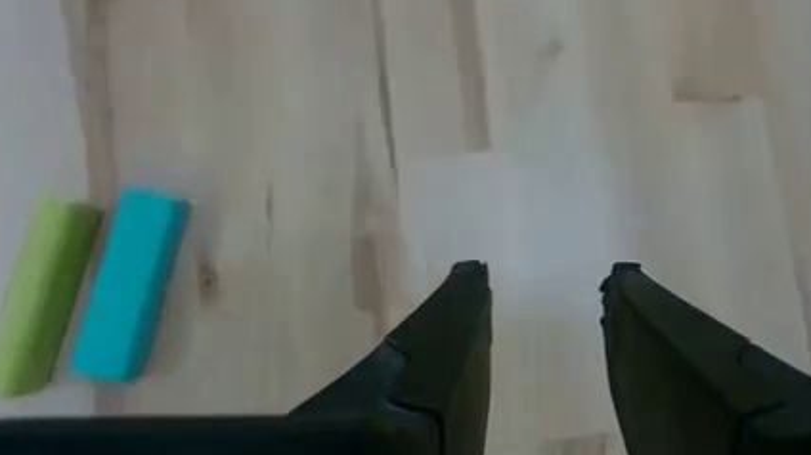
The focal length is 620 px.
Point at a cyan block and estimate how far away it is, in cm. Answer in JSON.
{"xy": [127, 285], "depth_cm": 24.4}
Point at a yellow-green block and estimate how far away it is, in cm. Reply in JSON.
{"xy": [41, 293], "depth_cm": 24.1}
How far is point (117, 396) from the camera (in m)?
0.25
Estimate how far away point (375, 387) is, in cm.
6.3
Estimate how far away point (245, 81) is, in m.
0.28
